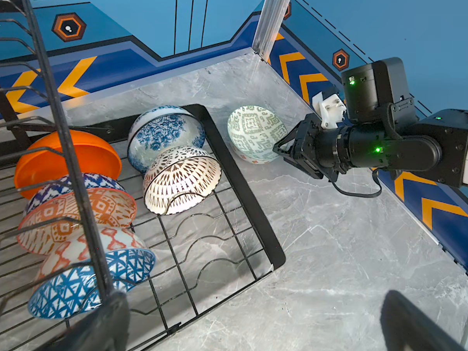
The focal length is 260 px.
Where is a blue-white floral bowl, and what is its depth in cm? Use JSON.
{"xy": [174, 128], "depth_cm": 44.2}
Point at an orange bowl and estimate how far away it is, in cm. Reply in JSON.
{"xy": [40, 167], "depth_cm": 30.7}
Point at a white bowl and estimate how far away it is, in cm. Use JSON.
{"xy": [182, 177], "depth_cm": 38.2}
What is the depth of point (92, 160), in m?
0.34
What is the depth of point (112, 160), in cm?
35.8
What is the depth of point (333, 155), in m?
0.37
